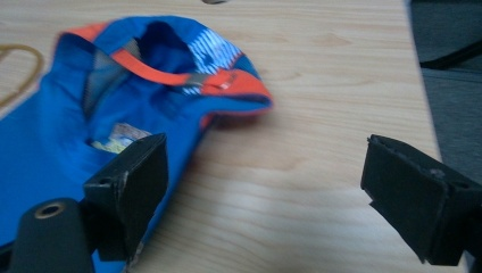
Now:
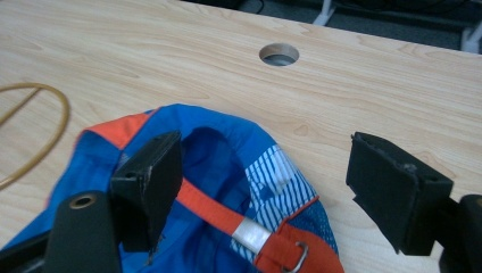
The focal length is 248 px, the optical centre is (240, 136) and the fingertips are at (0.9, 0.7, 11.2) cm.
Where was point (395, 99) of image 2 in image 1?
[308, 9]
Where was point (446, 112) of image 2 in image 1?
[345, 10]
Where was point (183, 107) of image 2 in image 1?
[137, 18]
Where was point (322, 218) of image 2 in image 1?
[248, 64]
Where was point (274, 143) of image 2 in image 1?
[208, 28]
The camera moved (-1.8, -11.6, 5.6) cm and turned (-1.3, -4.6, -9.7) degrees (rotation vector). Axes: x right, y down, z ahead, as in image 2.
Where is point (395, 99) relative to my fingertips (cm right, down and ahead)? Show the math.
Match in image 1: (308, 9)
Lens distortion: small
With the camera's turn undone = (308, 9) rotated by (1.3, 4.6, 9.7) degrees = (353, 14)
Disparity in y = 14 − 99 = -85 px
Pixels from centre = 14 − 136 = -122 px
Depth = (focal length × move down − pixels from centre × move ahead) / disparity = (248 × (-11.6) − (-122) × 5.6) / (-85) = (-2876.8 − (-683.2)) / (-85) = -2193.6 / (-85) = 25.8 cm
Right of the camera = (x − centre x) × depth / focal length = (395 − 240) × 25.8 / 248 = 16.1 cm
Down from the camera = (y − centre y) × depth / focal length = (99 − 136) × 25.8 / 248 = -3.8 cm
Offset = (right, down, depth) − fingertips = (16.1, -3.8, 25.8) − (0.9, 0.7, 11.2) = (15.2, -4.5, 14.6) cm
Would the fingertips close on that exact spot? no
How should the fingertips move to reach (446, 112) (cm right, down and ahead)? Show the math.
Match in image 1: (345, 10)
Lens distortion: small
With the camera's turn undone = (345, 10) rotated by (1.3, 4.6, 9.7) degrees = (392, 20)
Disparity in y = 20 − 112 = -92 px
Pixels from centre = 20 − 136 = -116 px
Depth = (focal length × move down − pixels from centre × move ahead) / disparity = (248 × (-11.6) − (-116) × 5.6) / (-92) = (-2876.8 − (-649.6)) / (-92) = -2227.2 / (-92) = 24.2 cm
Right of the camera ≈ 20.3 cm
Down from the camera ≈ -2.4 cm
Offset = (right, down, depth) − fingertips = (20.3, -2.4, 24.2) − (0.9, 0.7, 11.2) = (19.4, -3.1, 13.0) cm
Would the fingertips close on that exact spot? no
